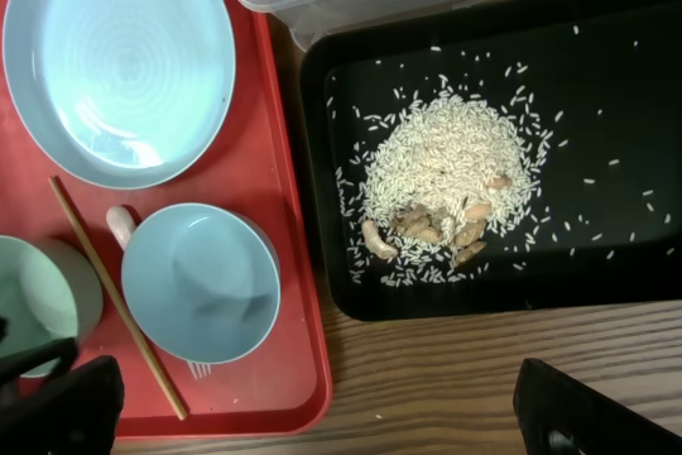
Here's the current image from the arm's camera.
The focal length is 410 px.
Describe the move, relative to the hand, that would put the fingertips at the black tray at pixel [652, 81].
The move is 20.9 cm right, 4.8 cm up and 20.0 cm forward.
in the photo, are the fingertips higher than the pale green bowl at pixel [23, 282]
No.
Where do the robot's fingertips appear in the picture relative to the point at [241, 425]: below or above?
In the picture, the robot's fingertips are above the point at [241, 425].
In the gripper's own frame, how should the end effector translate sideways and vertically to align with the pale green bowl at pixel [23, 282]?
The in-plane displacement from the gripper axis to the pale green bowl at pixel [23, 282] amounts to 26.9 cm left and 12.8 cm down.
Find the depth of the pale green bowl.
Maybe 36.8 cm.
